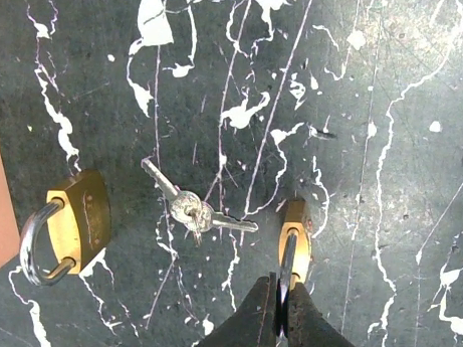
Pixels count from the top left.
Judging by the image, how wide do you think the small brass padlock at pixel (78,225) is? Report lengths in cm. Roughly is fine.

3 centimetres

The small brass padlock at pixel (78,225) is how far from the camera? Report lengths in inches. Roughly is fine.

7 inches

